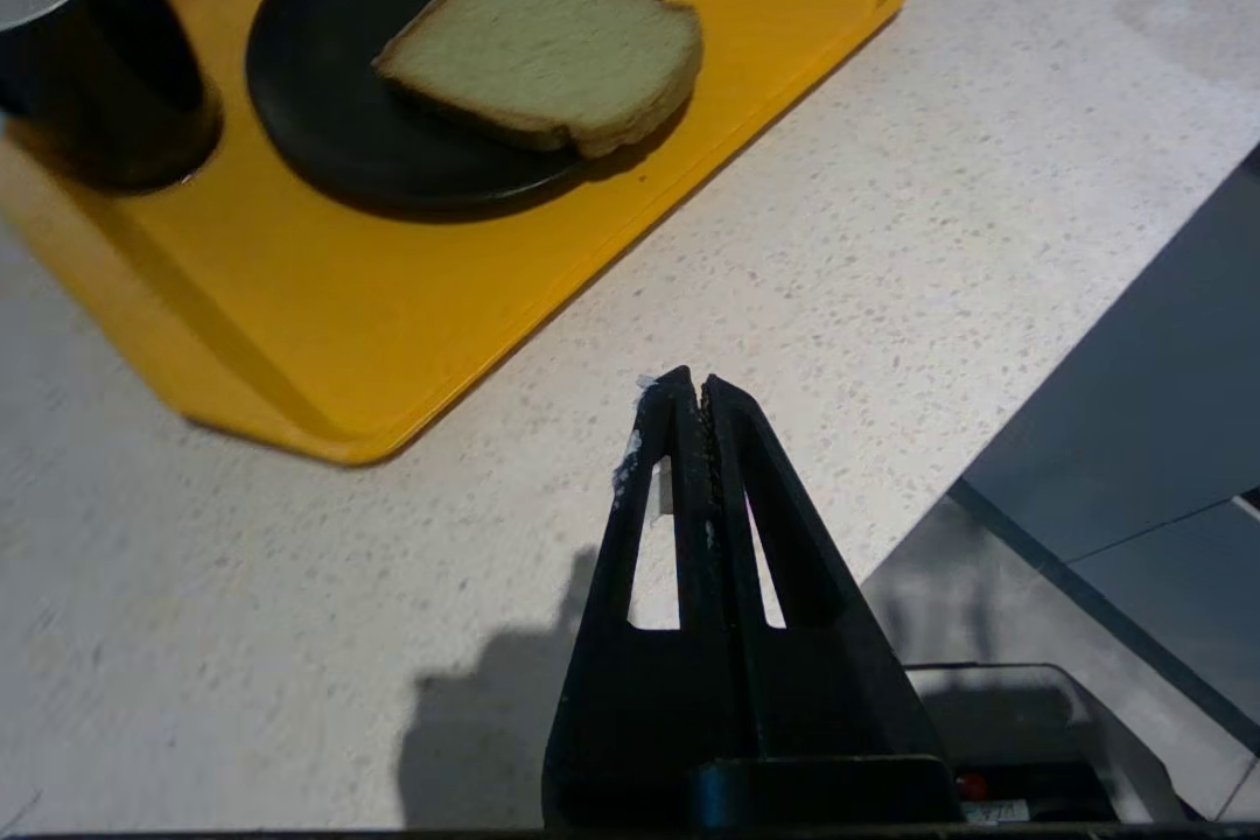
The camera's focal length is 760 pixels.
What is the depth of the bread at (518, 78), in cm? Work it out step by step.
Physical size ≈ 14.4 cm
Endpoints: (385, 78), (694, 78)
Size in pixels = 694 - 385 = 309 px
Distance from the camera = focal length * physical size / size in pixels = 760 * 14.4 / 309 = 35.4 cm
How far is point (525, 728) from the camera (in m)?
0.269
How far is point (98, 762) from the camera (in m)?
0.268
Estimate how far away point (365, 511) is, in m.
0.301
